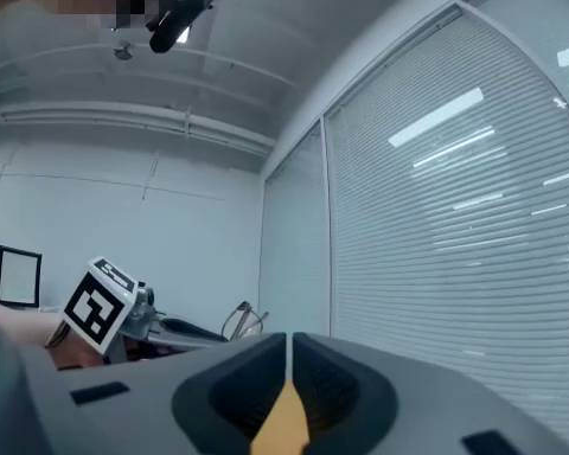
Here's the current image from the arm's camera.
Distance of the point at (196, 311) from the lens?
~1.60 metres

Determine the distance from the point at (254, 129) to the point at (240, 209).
~1.19 metres

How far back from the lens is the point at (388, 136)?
~0.72 metres

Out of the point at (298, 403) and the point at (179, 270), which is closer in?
The point at (298, 403)

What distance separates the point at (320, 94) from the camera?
~1.27 metres

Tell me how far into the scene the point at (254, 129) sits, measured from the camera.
~2.36 metres

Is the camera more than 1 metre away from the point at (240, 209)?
Yes

